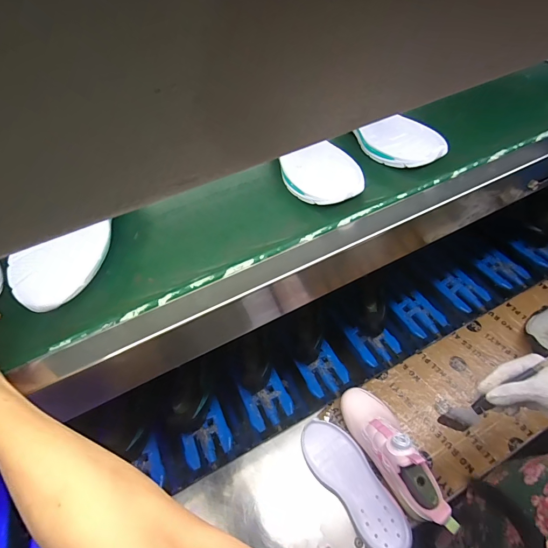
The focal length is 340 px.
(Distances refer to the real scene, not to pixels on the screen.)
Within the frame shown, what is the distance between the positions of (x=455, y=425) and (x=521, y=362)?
0.13 meters

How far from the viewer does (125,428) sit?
0.68m

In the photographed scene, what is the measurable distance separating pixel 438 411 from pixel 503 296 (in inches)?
18.55

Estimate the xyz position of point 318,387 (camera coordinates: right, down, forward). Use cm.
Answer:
(10.1, 24.7, 72.7)

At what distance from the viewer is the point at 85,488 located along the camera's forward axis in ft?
0.83

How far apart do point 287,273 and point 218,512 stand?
18.02 inches

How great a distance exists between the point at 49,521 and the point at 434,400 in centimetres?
62.2

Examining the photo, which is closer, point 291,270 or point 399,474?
point 291,270

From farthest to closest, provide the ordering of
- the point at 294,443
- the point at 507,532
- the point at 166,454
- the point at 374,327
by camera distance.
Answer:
the point at 166,454, the point at 374,327, the point at 294,443, the point at 507,532

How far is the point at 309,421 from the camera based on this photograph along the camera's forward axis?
64.3 cm

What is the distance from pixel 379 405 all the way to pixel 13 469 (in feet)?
1.74

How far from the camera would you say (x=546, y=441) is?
1.878 feet

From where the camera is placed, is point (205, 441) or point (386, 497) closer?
point (386, 497)

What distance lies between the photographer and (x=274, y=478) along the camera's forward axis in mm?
607

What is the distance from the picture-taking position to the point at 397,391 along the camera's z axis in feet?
2.18

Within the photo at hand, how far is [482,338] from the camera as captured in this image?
2.297 feet

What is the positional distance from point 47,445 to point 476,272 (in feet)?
3.22

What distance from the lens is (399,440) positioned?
0.51m

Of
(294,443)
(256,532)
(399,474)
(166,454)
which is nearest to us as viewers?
(399,474)

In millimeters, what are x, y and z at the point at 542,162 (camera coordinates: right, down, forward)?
(413, -170, 482)

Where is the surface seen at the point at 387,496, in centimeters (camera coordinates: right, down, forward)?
(19.0, 36.8, 54.5)

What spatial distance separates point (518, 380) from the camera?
0.44 metres

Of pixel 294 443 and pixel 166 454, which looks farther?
pixel 166 454
